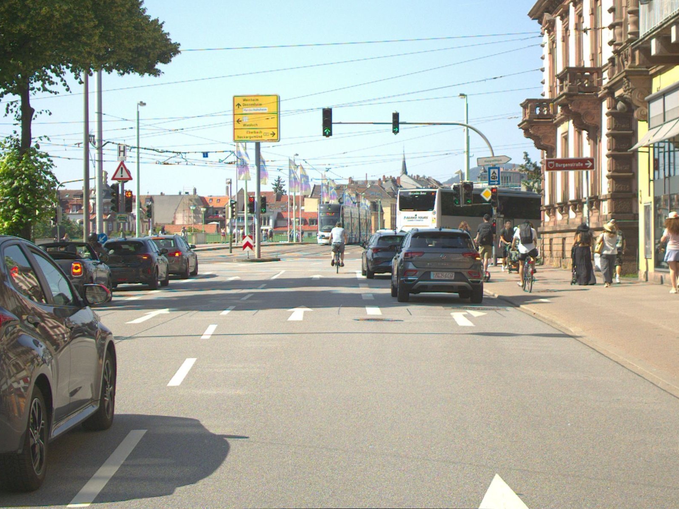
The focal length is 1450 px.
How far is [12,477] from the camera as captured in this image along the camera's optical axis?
7.61m

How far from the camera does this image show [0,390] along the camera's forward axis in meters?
7.46

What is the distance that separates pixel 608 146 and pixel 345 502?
130ft

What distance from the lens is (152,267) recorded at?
39.2 metres

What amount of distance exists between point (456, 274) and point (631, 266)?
9.43 m

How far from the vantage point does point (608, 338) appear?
66.4 ft

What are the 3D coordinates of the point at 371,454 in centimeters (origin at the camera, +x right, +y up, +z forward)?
(22, -132, 970)

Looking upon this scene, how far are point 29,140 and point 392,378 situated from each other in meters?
28.1

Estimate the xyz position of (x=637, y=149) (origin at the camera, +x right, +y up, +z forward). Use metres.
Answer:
(8.84, 3.09, 43.04)

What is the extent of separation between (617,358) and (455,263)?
1232 cm

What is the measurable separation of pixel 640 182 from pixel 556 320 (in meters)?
19.8

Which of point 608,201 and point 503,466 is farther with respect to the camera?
point 608,201

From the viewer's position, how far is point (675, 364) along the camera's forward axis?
16303 millimetres

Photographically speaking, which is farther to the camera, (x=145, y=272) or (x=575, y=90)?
(x=575, y=90)

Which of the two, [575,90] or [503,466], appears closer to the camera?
[503,466]

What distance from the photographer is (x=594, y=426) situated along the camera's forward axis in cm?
1141

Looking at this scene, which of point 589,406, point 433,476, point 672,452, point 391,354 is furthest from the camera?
point 391,354

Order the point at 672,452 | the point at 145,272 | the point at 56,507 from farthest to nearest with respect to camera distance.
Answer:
the point at 145,272
the point at 672,452
the point at 56,507

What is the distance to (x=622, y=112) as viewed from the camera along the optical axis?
43.3 meters

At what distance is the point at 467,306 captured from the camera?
2774 cm

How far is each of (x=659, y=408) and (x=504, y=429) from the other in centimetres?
217

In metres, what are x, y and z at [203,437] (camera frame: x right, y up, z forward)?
(-0.99, -1.32, 10.56)

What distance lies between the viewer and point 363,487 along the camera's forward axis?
27.9ft
